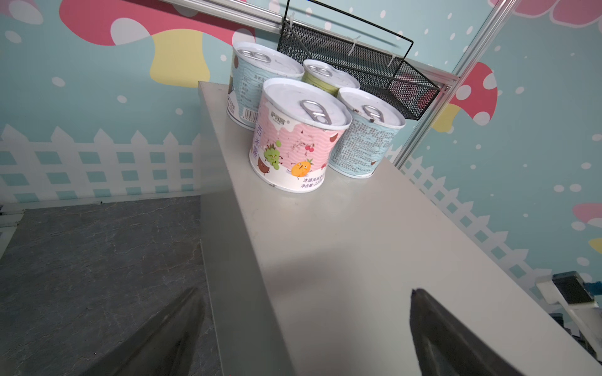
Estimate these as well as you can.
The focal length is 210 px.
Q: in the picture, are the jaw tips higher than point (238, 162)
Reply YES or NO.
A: NO.
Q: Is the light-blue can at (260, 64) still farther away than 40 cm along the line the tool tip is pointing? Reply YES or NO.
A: NO
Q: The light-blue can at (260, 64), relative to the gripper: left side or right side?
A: Confirmed: left.
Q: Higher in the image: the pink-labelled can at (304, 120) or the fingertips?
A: In the image, the pink-labelled can at (304, 120) appears higher than the fingertips.
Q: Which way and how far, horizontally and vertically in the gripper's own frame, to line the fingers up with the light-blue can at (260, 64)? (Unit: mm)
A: Move the gripper 38 mm left and 91 mm up.
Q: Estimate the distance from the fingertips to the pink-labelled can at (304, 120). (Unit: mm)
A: It measures 100 mm.
